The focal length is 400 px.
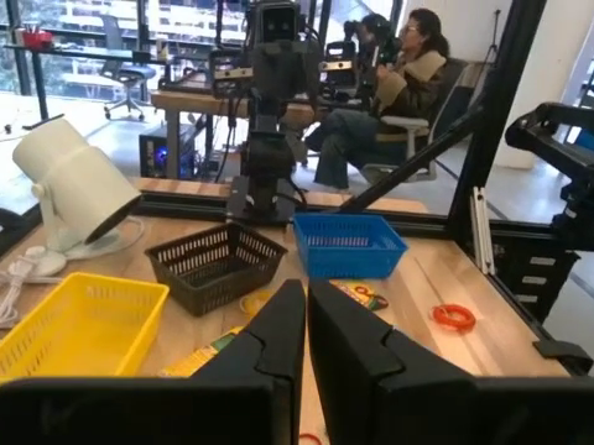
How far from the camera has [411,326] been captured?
510 millimetres

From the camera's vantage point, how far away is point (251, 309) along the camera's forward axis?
0.497m

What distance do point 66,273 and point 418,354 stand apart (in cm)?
55.6

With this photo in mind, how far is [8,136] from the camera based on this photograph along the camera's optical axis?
136.51 inches

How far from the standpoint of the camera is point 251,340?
2.72 inches

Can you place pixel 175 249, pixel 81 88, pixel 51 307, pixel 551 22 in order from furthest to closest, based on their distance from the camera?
1. pixel 81 88
2. pixel 551 22
3. pixel 175 249
4. pixel 51 307

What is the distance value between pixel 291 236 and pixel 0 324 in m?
0.427

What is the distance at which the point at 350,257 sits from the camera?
56.9 cm

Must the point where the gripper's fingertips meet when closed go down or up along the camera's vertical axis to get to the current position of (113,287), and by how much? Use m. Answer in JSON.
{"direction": "down", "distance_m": 0.051}

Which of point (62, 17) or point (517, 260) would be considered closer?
point (517, 260)

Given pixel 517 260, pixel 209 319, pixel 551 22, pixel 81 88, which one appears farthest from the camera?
pixel 81 88

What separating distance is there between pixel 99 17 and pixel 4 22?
0.976 metres

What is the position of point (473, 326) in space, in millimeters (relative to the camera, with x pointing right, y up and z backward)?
(226, -135, -526)

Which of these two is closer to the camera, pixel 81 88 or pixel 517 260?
pixel 517 260

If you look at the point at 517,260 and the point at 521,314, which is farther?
the point at 517,260

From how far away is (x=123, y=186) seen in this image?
0.547 meters

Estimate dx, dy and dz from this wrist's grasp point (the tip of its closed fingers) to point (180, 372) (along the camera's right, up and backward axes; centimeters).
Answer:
(-11.7, -12.6, -27.0)

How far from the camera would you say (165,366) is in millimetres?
399

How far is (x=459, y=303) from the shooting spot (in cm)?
57.0

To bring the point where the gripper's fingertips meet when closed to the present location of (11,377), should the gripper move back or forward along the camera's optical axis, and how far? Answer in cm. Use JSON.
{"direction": "forward", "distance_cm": 21.5}

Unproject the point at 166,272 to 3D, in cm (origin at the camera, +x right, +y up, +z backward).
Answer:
(-15.6, -6.0, -46.9)

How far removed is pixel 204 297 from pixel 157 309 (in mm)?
71

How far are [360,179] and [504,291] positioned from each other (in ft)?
6.215

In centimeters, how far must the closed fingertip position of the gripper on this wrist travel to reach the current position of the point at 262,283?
43.4

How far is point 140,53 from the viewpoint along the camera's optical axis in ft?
11.945

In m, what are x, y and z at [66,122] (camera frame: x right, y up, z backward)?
(-0.316, 0.136, -0.527)

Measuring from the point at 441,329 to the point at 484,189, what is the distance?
0.314m
